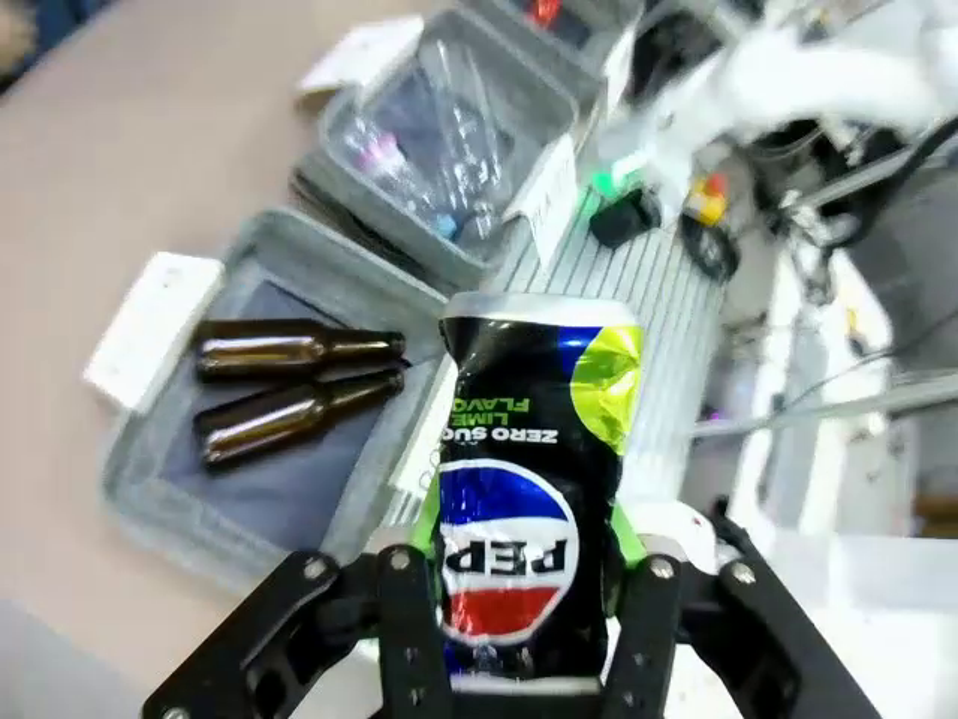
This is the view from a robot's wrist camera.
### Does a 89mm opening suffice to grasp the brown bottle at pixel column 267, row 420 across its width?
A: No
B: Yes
B: Yes

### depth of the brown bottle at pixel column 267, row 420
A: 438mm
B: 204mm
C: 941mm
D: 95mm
A: 438mm

